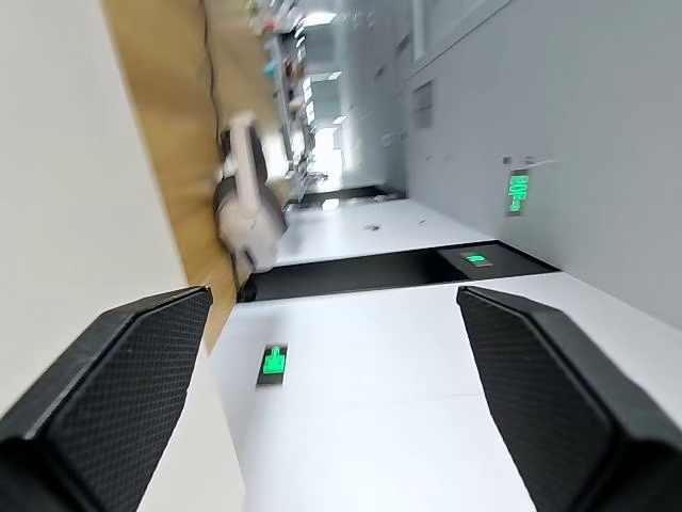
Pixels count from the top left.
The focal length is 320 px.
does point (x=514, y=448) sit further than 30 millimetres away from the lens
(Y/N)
Y
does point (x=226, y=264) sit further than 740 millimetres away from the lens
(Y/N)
N
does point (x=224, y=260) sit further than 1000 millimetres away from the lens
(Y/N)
N
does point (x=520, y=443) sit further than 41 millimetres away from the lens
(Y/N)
Y
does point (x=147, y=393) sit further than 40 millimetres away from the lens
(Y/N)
Y
